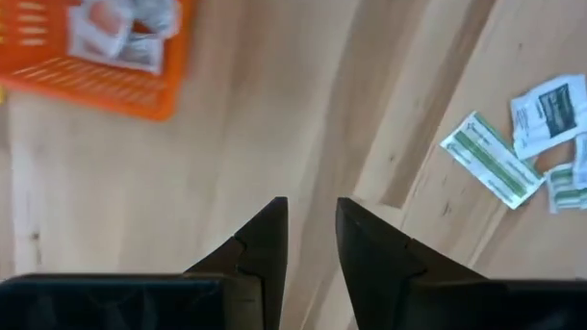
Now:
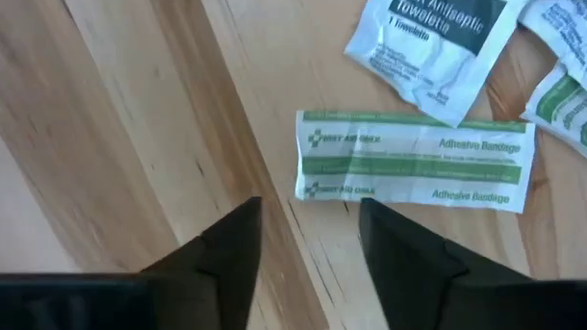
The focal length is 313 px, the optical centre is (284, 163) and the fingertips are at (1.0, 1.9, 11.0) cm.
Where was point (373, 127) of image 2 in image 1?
[491, 137]
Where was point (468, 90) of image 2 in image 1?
[536, 149]
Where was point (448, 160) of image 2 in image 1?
[505, 171]
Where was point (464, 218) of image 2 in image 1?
[487, 199]
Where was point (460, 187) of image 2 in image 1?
[500, 184]
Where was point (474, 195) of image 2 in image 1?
[501, 192]
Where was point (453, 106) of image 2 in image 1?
[525, 150]
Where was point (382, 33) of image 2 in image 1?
[528, 104]
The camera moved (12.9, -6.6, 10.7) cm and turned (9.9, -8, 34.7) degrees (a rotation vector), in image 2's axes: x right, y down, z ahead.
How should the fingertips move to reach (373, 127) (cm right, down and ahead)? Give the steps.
Same point in image 1: (491, 137)
Lens distortion: small
With the camera's turn undone = (491, 137) rotated by (-9.9, 8, -34.7) degrees = (508, 54)
Disparity in x = 508 - 373 = 135 px
Pixels from centre = 508 - 284 = 224 px
Depth = (focal length * move right - pixels from centre * move ahead) / disparity = (313 * 12.9 - 224 * 10.7) / 135 = (4037.7 - 2396.8) / 135 = 1640.9 / 135 = 12.2 cm
Right of the camera = (x - centre x) * depth / focal length = (373 - 284) * 12.2 / 313 = 3.5 cm
Down from the camera = (y - centre y) * depth / focal length = (127 - 163) * 12.2 / 313 = -1.4 cm
From the fingertips = (right, down, depth) - fingertips = (3.5, -1.4, 12.2) - (1.0, 1.9, 11.0) = (2.5, -3.3, 1.2) cm
Is that point where the fingertips would close? no
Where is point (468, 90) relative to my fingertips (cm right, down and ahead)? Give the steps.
Same point in image 1: (536, 149)
Lens distortion: small
With the camera's turn undone = (536, 149) rotated by (-9.9, 8, -34.7) degrees = (560, 34)
Disparity in x = 560 - 468 = 92 px
Pixels from centre = 560 - 284 = 276 px
Depth = (focal length * move right - pixels from centre * move ahead) / disparity = (313 * 12.9 - 276 * 10.7) / 92 = (4037.7 - 2953.2) / 92 = 1084.5 / 92 = 11.8 cm
Right of the camera = (x - centre x) * depth / focal length = (468 - 284) * 11.8 / 313 = 6.9 cm
Down from the camera = (y - centre y) * depth / focal length = (90 - 163) * 11.8 / 313 = -2.8 cm
From the fingertips = (right, down, depth) - fingertips = (6.9, -2.8, 11.8) - (1.0, 1.9, 11.0) = (5.9, -4.7, 0.8) cm
Is that point where the fingertips would close? no
